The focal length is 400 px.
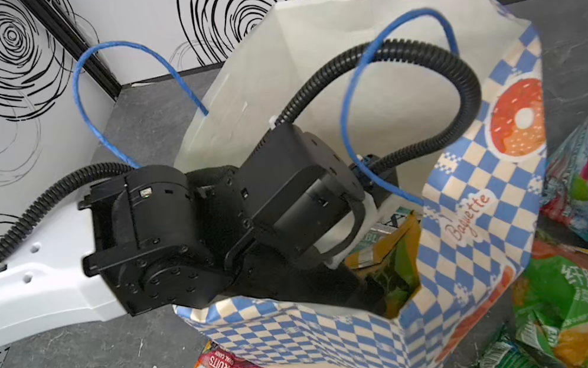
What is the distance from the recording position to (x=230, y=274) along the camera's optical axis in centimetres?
25.3

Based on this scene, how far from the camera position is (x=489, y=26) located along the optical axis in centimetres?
29.1

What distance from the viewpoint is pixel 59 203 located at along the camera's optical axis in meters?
0.24

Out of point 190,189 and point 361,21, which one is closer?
point 190,189

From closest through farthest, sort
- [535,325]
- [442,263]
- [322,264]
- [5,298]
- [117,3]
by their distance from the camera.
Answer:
1. [5,298]
2. [442,263]
3. [322,264]
4. [535,325]
5. [117,3]

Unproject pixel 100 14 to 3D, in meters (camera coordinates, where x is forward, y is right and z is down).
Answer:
(0.852, -0.433, -0.352)

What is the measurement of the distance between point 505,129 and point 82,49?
0.94m

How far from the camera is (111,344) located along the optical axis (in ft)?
1.90

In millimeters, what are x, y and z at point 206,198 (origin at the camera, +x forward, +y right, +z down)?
(275, -64, 10)

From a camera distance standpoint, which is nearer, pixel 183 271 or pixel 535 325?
pixel 183 271

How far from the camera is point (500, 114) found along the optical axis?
0.878 ft

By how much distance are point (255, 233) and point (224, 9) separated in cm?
65.5

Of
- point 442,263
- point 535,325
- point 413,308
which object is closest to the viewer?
point 413,308

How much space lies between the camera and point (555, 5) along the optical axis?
627 mm

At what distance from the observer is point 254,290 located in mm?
283

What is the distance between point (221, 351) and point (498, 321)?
0.984ft

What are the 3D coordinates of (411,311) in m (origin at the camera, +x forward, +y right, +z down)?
(0.243, 0.065, 0.071)

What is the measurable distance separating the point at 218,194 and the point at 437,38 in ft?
0.62

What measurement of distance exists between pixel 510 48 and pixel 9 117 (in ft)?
2.83

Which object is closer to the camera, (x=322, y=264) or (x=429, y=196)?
(x=429, y=196)

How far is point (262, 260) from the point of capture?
275mm

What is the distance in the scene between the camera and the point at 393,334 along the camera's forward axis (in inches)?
9.24

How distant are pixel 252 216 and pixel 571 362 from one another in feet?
0.97
